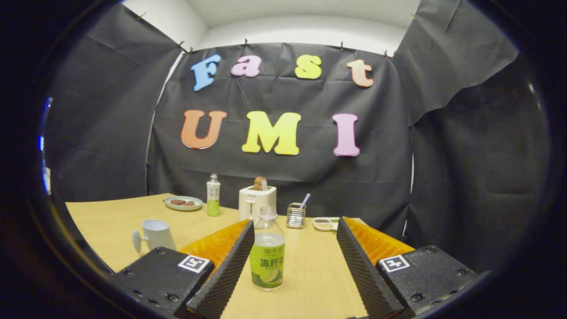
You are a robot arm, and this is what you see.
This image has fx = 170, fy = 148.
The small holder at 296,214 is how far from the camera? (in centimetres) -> The depth is 68.3 centimeters.
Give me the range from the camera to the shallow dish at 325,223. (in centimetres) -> Close to 67.2 centimeters.
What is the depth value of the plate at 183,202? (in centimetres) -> That's 73.6 centimeters.
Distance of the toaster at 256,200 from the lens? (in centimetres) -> The depth is 63.3 centimeters.
